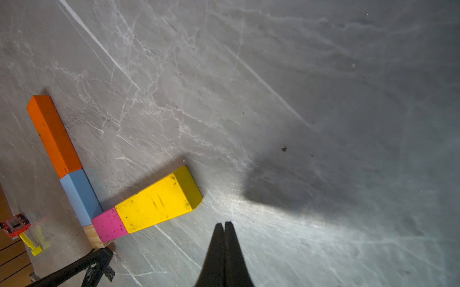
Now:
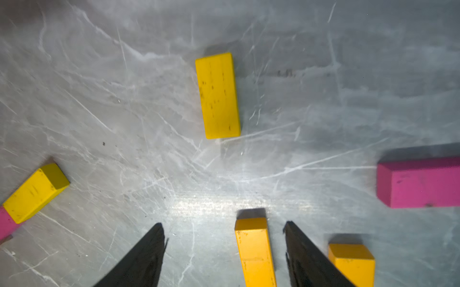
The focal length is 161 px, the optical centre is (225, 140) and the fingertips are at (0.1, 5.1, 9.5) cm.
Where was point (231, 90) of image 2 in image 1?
out of view
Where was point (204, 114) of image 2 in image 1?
out of view
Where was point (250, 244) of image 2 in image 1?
out of view
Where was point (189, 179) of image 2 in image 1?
out of view
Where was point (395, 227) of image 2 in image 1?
out of view
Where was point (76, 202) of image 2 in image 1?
[205, 225]
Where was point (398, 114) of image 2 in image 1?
out of view
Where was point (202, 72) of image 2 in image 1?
out of view
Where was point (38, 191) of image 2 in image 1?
[163, 204]
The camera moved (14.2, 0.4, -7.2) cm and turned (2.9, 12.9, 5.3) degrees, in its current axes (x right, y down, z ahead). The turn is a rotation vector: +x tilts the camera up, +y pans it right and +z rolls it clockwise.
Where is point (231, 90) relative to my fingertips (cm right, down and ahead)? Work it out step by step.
In image 1: out of view, so can't triangulate
Depth by eye ≈ 12.4 cm
Right of the camera ≈ 0.5 cm
Down from the camera ≈ -3.6 cm
Offset = (right, down, depth) − fingertips = (0.5, -3.6, 12.4) − (0.1, 5.1, 9.5) = (0.4, -8.7, 2.9) cm
Between the fingers? no
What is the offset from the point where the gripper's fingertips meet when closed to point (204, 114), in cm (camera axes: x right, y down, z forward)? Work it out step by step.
In image 1: out of view, so can't triangulate
Depth by eye ≈ 13.1 cm
Right of the camera = (x − centre x) × depth / focal length = (204 − 225) × 13.1 / 161 = -1.7 cm
Down from the camera = (y − centre y) × depth / focal length = (114 − 140) × 13.1 / 161 = -2.1 cm
Offset = (right, down, depth) − fingertips = (-1.7, -2.1, 13.1) − (0.1, 5.1, 9.5) = (-1.8, -7.2, 3.6) cm
Between the fingers? no
